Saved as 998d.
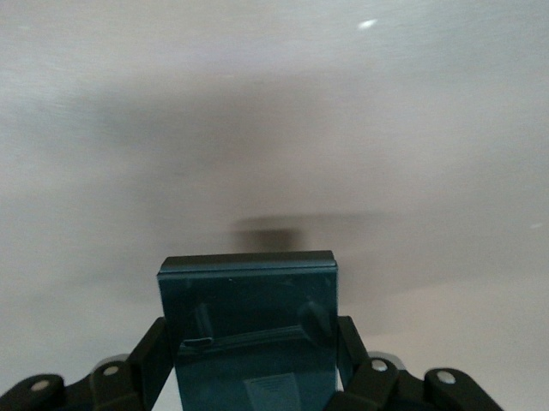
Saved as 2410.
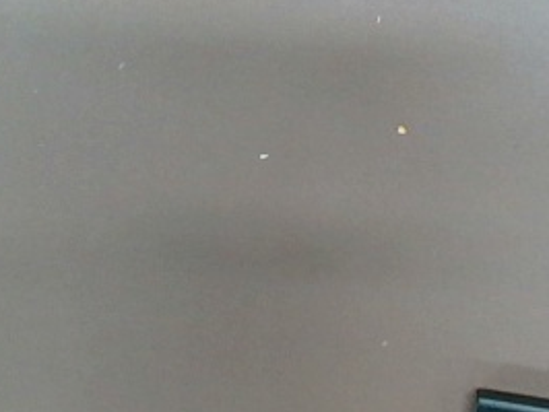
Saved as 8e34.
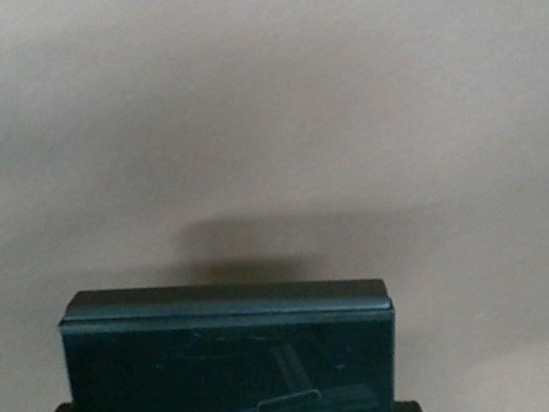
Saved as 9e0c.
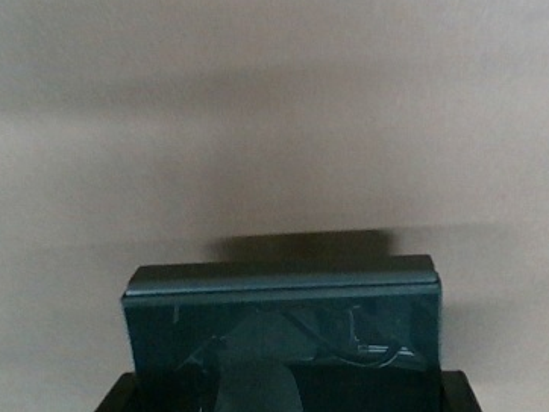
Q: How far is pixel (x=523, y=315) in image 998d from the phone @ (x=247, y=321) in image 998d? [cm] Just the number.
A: 17.2
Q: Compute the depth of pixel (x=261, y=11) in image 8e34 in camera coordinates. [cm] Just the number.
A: 15.5
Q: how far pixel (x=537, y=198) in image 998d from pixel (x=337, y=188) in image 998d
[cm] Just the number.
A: 10.3
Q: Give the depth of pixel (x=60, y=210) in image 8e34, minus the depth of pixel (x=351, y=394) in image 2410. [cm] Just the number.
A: -33.5
